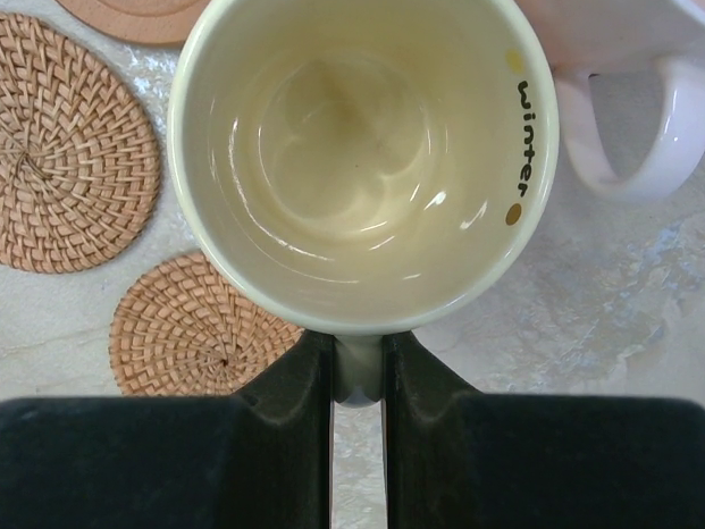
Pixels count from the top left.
Find the depth of the pale yellow ceramic mug at <361, 149>. (Unit: inches)
7.2
Find the depth of the spot at <25, 316>. (Unit: inches)
8.1
Find the depth of the spot at <103, 316>. (Unit: inches)
8.2
Find the depth of the spot at <335, 384>. (Unit: inches)
4.5
Find the depth of the spot at <110, 334>. (Unit: inches)
8.1
Find the depth of the spot at <647, 374>. (Unit: inches)
9.5
Measure how far the spot at <103, 316> and the pale yellow ceramic mug at <361, 149> are from each other. (Unit: inches)
5.5
How far back from the lens is the spot at <561, 305> (inches)?
8.8
